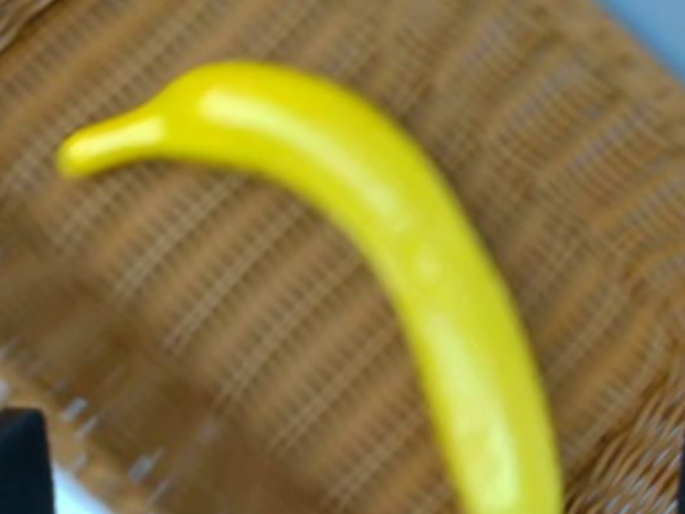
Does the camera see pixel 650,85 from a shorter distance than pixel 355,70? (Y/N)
Y.
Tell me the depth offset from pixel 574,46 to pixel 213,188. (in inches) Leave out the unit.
1.4
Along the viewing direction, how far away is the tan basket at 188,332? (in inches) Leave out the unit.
10.0
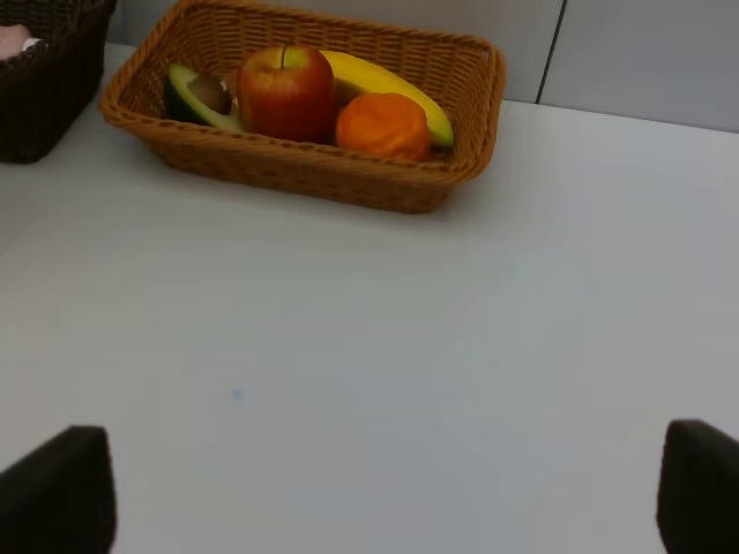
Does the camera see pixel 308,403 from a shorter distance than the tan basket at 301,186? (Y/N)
Y.
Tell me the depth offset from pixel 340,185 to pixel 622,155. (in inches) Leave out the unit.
3.7
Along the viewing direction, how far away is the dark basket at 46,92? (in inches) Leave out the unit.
21.2
